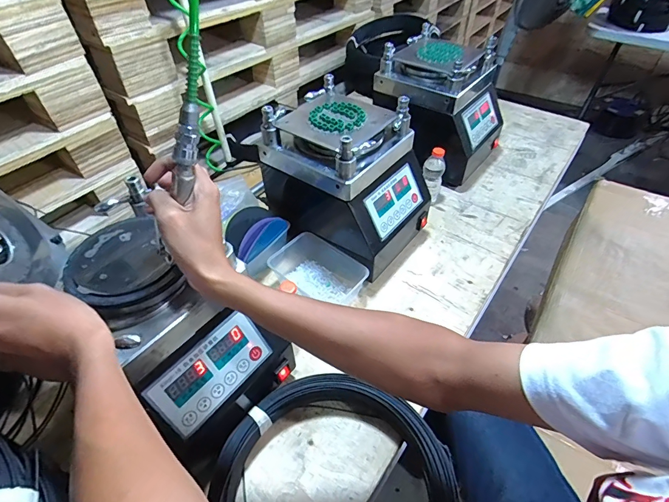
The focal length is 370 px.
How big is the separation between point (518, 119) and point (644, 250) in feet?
1.776

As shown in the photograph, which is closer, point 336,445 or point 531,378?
point 531,378

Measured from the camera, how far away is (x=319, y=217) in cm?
82.6

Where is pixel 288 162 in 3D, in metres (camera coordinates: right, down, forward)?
(-0.084, -0.161, 0.681)

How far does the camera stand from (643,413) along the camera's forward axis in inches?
9.12

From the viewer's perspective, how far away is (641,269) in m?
0.966

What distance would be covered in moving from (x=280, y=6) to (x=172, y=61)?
0.389 m

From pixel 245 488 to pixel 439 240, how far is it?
1.996 ft

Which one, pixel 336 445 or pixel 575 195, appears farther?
pixel 575 195

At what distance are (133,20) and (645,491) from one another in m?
1.066

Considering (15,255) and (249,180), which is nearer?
(15,255)

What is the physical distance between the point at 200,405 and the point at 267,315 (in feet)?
0.649

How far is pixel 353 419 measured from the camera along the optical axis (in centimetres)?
58.4

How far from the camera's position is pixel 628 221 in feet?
3.555

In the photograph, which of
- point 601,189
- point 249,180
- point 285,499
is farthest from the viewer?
point 601,189

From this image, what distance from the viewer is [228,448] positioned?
50.7 centimetres

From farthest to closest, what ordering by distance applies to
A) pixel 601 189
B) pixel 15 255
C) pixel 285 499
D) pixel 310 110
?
pixel 601 189 → pixel 310 110 → pixel 285 499 → pixel 15 255

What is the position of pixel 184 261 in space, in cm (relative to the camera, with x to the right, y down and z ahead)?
(-14.5, 1.0, 36.1)

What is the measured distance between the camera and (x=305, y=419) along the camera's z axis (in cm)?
58.6

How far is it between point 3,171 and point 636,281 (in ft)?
4.754

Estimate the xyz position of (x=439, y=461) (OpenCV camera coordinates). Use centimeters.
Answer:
(14.3, 28.7, 51.1)

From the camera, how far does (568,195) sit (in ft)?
7.324

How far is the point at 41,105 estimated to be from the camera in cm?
75.3
